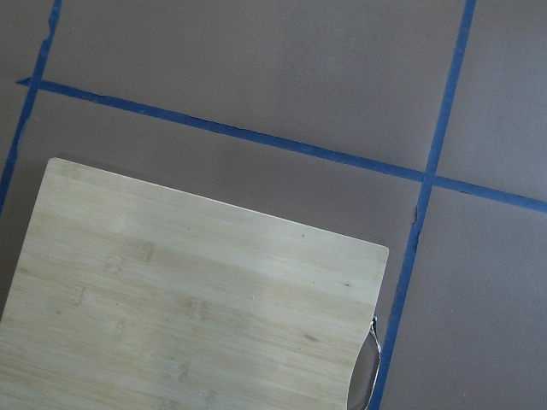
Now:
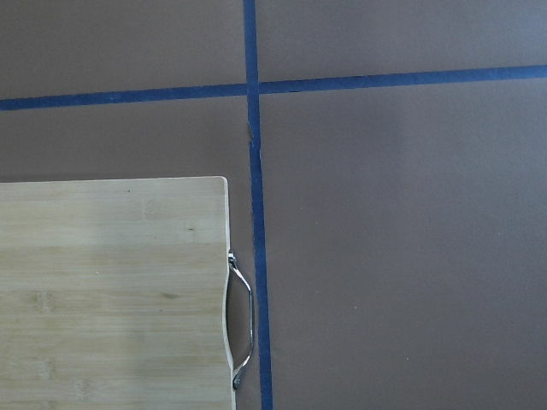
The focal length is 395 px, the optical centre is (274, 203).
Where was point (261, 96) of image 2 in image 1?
[434, 187]
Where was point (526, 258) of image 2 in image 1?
out of view
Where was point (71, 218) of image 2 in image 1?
[244, 243]
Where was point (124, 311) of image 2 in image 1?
[266, 339]
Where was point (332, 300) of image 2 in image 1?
[447, 382]
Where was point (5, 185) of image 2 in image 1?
[194, 197]
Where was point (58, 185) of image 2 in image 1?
[241, 211]
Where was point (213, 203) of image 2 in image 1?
[371, 268]
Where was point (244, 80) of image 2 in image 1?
[424, 170]
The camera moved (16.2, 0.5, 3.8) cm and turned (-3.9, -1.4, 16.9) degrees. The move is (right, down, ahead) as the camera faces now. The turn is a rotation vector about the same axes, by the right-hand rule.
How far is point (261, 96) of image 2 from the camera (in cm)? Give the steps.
In image 1: (434, 187)
Lens distortion: small
With the camera's turn undone = (434, 187) rotated by (3.9, 1.4, -16.9) degrees = (431, 112)
Disparity in x = 431 - 261 = 170 px
Pixels from centre = 431 - 274 = 157 px
Depth = (focal length × move right - pixels from centre × move ahead) / disparity = (395 × 16.2 - 157 × 3.8) / 170 = (6399 - 596.6) / 170 = 5802.4 / 170 = 34.1 cm
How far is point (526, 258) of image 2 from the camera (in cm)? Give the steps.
In image 1: out of view, so can't triangulate
Estimated depth ≈ 33.3 cm
